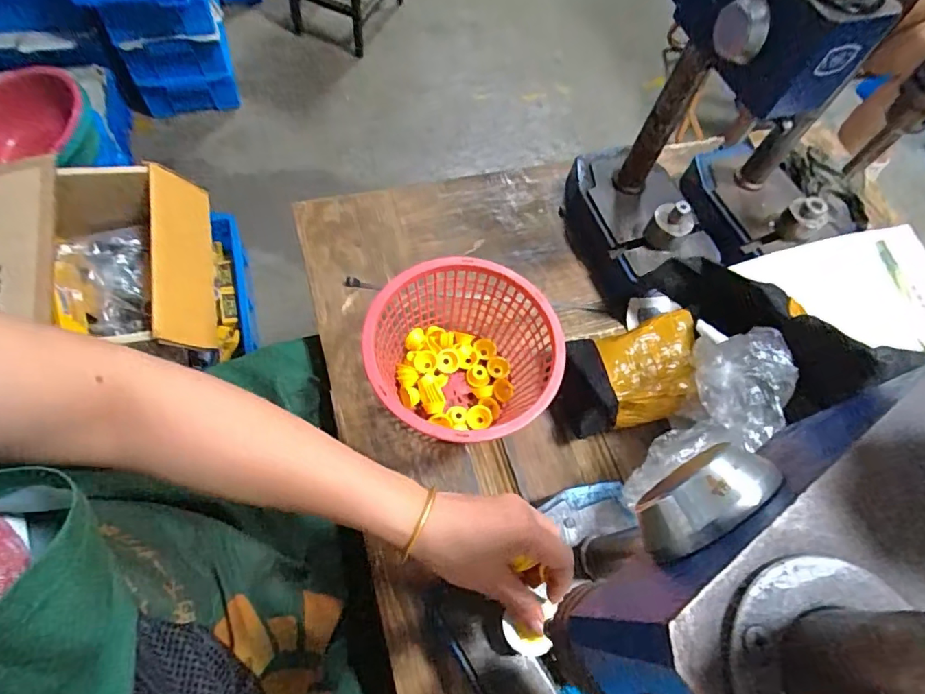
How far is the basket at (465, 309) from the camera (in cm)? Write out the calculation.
Endpoints: (360, 346), (565, 346)
Real span ≈ 19.7 cm
Span in pixels = 565 − 360 = 205 px
Focal length ≈ 510 px
Depth = focal length × real span / span in pixels = 510 × 19.7 / 205 = 49.0 cm
